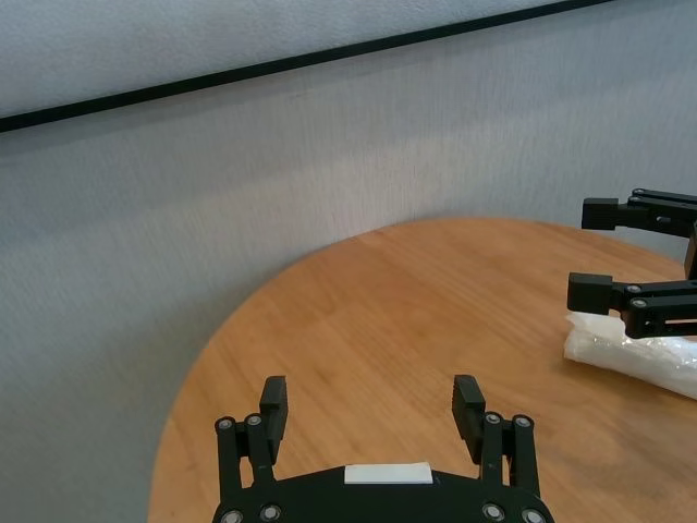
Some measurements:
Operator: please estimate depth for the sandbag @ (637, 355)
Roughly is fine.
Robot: about 14in
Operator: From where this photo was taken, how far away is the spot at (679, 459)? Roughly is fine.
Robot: about 13in
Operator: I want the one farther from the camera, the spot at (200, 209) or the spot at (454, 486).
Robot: the spot at (200, 209)
